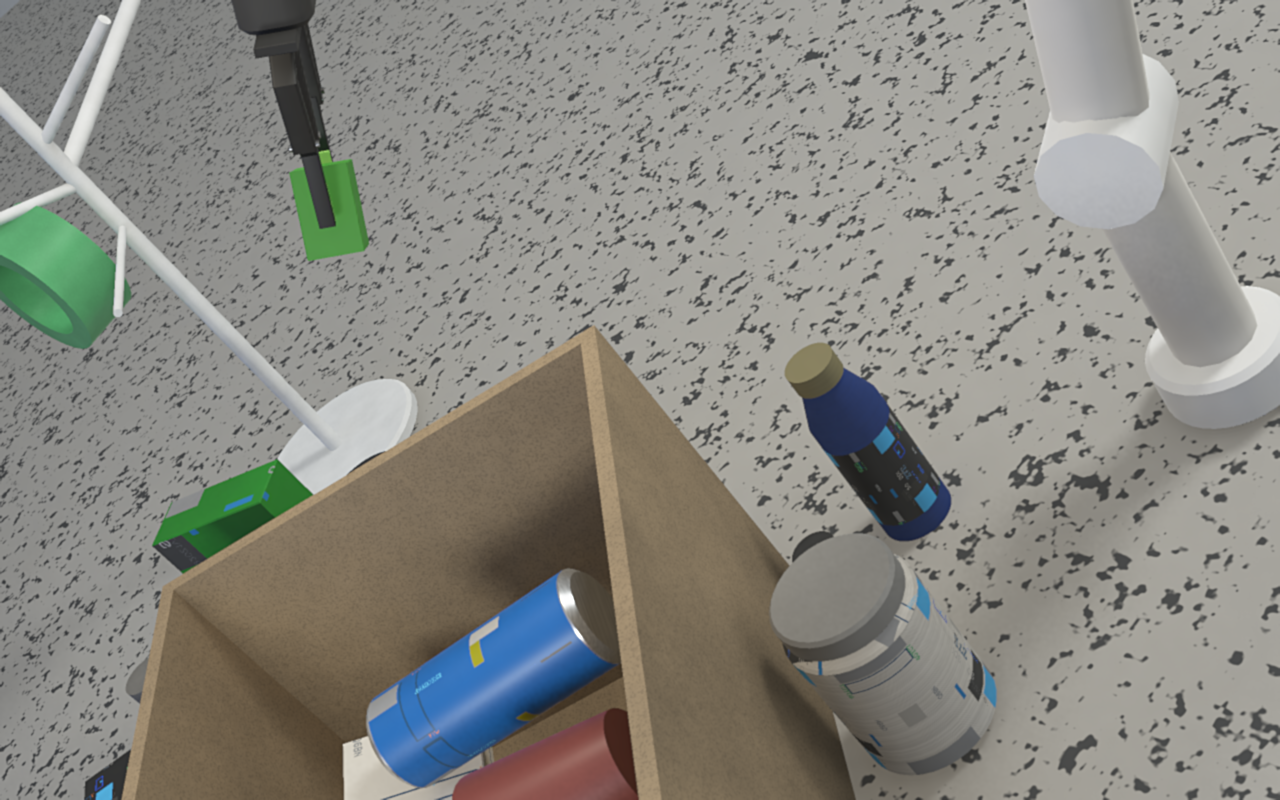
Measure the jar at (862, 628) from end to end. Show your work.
Physical size ~ 12.9 cm
Edges: (803, 553), (961, 756)
Size in the image = sqrt((961 - 803)**2 + (756 - 553)**2) = 257 px
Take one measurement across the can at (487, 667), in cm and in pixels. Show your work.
Physical size ~ 5.2 cm
Edges: (466, 635), (525, 724)
Size in the image = sqrt((525 - 466)**2 + (724 - 635)**2) = 107 px
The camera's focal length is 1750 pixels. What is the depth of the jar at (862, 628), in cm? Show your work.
Distance = focal length * physical size / size in the image = 1750 * 12.9 / 257 = 87.8 cm
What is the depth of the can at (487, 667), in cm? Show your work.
Distance = focal length * physical size / size in the image = 1750 * 5.2 / 107 = 85.0 cm
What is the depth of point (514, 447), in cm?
96.5
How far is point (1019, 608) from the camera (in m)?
0.932
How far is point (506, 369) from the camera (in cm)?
142.4
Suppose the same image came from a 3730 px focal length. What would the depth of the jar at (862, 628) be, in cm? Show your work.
Distance = focal length * physical size / size in the image = 3730 * 12.9 / 257 = 187.2 cm
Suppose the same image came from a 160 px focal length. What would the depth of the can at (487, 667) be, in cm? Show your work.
Distance = focal length * physical size / size in the image = 160 * 5.2 / 107 = 7.8 cm
